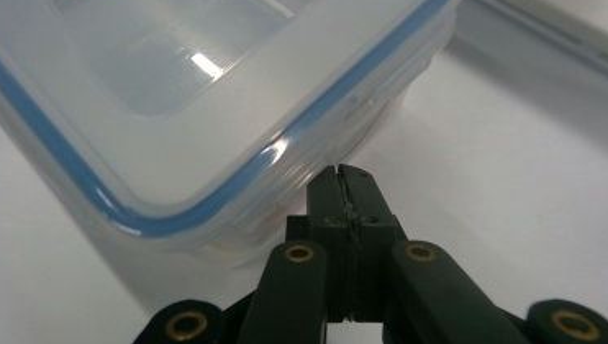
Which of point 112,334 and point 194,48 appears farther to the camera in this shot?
point 194,48

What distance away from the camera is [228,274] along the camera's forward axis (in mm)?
140

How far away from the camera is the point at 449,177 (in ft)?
0.498

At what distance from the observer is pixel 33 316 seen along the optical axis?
0.447 ft

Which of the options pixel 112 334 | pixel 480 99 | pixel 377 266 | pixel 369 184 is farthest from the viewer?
pixel 480 99

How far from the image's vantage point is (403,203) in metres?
0.148

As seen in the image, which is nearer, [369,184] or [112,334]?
[369,184]

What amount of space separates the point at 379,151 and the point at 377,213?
80 mm

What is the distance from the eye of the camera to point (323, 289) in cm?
6.1

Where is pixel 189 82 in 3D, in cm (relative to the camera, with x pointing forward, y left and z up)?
(17.9, 5.8, 4.5)

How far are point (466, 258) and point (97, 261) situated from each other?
0.484 feet

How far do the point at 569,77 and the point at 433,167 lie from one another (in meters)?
0.084

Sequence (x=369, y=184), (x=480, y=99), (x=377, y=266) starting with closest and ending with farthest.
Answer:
(x=377, y=266) < (x=369, y=184) < (x=480, y=99)

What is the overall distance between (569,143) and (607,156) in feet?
0.050

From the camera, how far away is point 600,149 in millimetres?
153

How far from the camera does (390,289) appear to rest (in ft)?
0.232

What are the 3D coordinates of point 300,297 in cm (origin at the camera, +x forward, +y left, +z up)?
(5.8, 0.1, -2.1)

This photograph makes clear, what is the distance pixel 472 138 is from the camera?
0.159 m

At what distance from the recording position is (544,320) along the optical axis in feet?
0.176

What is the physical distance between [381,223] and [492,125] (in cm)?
11.3

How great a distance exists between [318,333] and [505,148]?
14.1 centimetres

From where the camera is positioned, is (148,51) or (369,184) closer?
(369,184)

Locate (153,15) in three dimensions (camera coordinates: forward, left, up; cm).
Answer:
(19.9, 8.4, 8.8)
